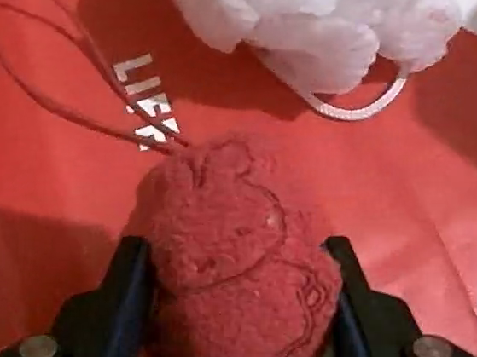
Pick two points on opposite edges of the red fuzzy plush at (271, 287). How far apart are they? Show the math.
Actual span ~ 3.8 cm
Edge pixels: (153, 300), (341, 280)
Apparent span = sqrt((341 - 153)**2 + (300 - 280)**2) = 189 px
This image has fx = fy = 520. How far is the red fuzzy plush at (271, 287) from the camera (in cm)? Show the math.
Depth = focal length * actual span / apparent span = 520 * 3.8 / 189 = 10.5 cm
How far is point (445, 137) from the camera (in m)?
0.148
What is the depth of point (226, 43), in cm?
13.5
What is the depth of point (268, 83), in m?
0.158
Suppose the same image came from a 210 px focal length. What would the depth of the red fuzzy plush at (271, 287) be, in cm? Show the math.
Depth = focal length * actual span / apparent span = 210 * 3.8 / 189 = 4.2 cm
